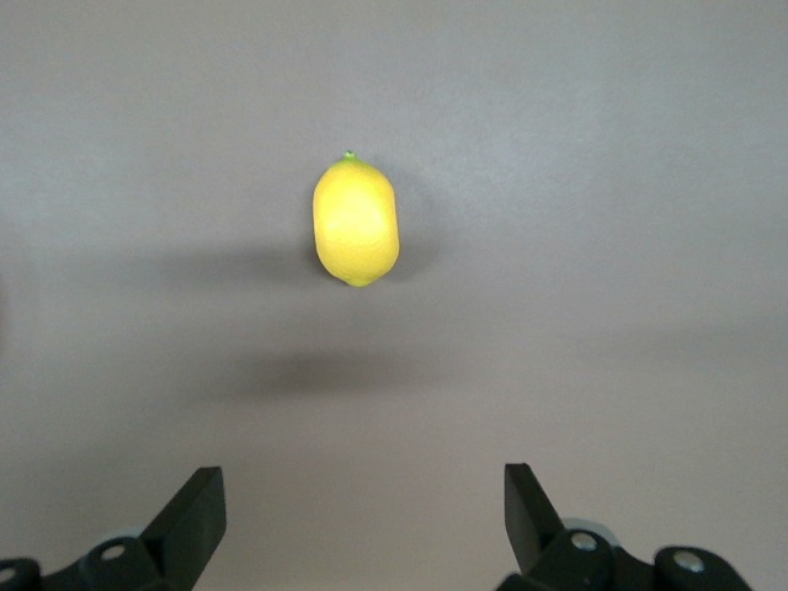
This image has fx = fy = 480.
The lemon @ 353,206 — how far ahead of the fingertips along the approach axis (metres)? 0.159 metres
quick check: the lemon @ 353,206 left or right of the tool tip left
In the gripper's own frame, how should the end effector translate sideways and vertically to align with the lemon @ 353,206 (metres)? 0.016 metres to the left and 0.101 metres up
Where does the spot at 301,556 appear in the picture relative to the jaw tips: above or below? below
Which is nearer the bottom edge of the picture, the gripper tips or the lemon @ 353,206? the gripper tips
